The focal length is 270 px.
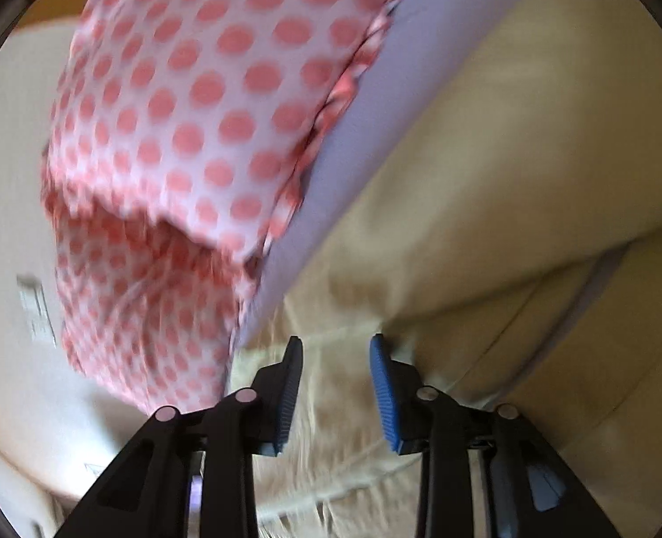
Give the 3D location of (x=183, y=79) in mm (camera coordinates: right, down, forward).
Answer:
(-113, -144, 146)

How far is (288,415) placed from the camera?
0.276 feet

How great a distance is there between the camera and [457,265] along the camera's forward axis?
9.1 centimetres

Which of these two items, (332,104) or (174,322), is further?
(174,322)

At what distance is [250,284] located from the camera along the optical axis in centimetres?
27.6

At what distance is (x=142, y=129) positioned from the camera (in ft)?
0.54

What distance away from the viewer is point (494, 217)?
0.08 metres

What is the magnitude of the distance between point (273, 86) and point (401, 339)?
189 mm

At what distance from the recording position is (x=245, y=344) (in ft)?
0.94

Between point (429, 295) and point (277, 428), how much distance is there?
72 mm

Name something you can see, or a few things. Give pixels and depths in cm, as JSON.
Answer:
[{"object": "bed", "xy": [337, 163], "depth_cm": 18.1}]

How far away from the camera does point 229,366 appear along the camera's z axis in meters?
0.34

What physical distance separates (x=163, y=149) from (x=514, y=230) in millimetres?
241

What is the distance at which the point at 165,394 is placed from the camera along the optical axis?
0.36 metres

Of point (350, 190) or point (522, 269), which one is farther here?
point (350, 190)

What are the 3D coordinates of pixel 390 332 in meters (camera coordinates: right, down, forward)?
(0.026, 0.028, 0.116)

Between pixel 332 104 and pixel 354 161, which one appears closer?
pixel 354 161

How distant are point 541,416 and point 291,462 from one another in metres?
0.17
